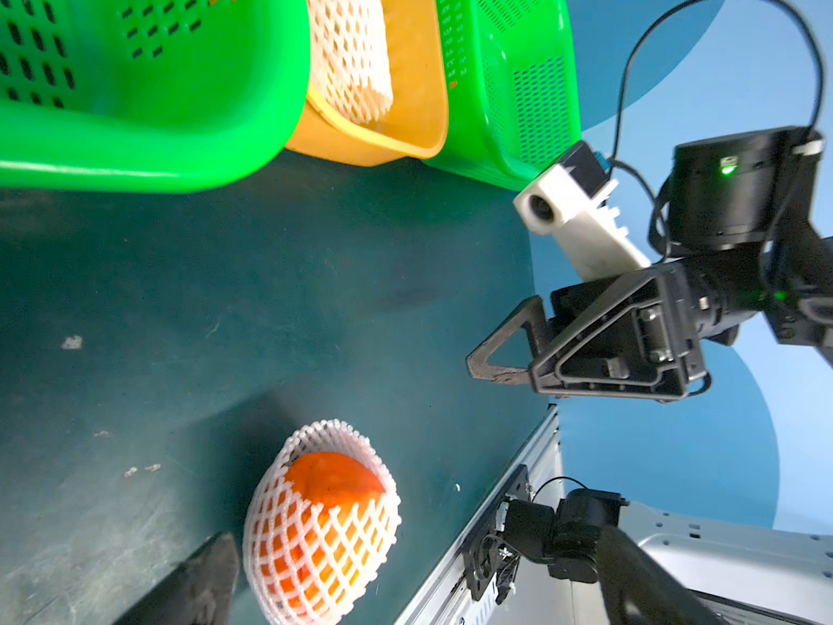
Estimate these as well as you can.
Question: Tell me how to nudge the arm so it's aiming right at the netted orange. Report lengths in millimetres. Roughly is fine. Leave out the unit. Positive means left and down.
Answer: (46, 72)

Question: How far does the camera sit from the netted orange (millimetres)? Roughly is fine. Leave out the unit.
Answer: 172

